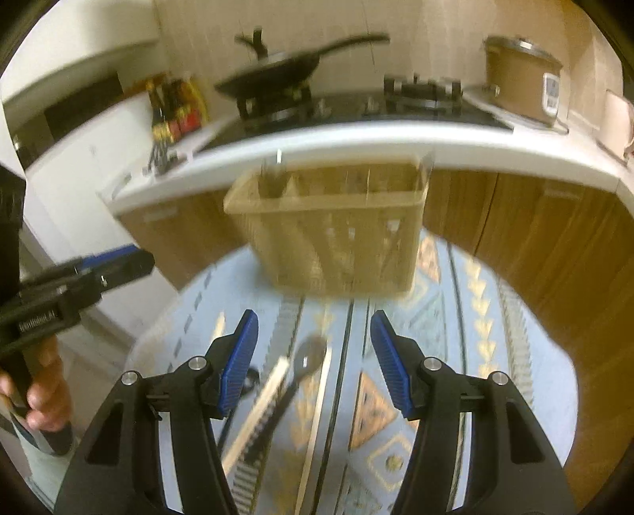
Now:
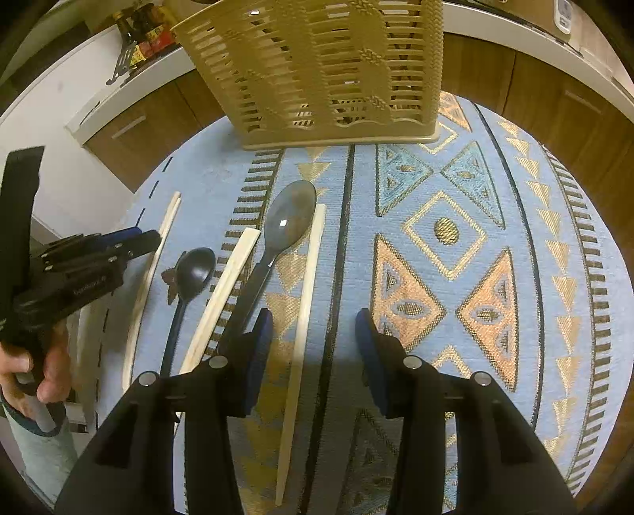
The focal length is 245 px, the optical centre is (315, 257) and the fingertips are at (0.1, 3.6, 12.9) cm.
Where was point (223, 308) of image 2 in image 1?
[266, 407]
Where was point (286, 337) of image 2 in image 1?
[306, 427]
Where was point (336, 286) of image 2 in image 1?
[335, 400]
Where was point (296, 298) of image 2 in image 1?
[312, 405]
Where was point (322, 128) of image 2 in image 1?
[332, 288]
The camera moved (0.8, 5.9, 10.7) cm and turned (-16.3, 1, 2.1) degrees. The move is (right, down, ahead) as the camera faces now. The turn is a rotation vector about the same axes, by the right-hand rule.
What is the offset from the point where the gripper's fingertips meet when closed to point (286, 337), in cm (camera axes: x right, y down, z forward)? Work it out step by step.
Match in image 1: (306, 427)
Lens distortion: noticeable, but triangulation still works here
With the camera's turn undone = (306, 427) rotated by (16.3, -1, -2.1) degrees = (307, 339)
Disparity in x = 307 - 286 = 21 px
Pixels from centre = 307 - 315 = -8 px
Depth = (focal length * move right - pixels from centre * move ahead) / disparity = (245 * 0.8 - (-8) * 10.7) / 21 = (196 - (-85.6)) / 21 = 281.6 / 21 = 13.4 cm
Right of the camera ~ -1.7 cm
Down from the camera ~ 4.6 cm
Offset = (right, down, depth) - fingertips = (-1.7, 4.6, 13.4) - (0.1, 3.6, 12.9) = (-1.8, 1.0, 0.5) cm
Between the fingers? maybe
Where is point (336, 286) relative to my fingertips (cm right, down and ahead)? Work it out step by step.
Match in image 1: (335, 400)
Lens distortion: too large to triangulate
Depth ~ 13.9 cm
Right of the camera = (x - centre x) * depth / focal length = (336 - 315) * 13.9 / 245 = 1.2 cm
Down from the camera = (y - centre y) * depth / focal length = (286 - 257) * 13.9 / 245 = 1.6 cm
Offset = (right, down, depth) - fingertips = (1.2, 1.6, 13.9) - (0.1, 3.6, 12.9) = (1.1, -2.0, 1.0) cm
Between the fingers? maybe
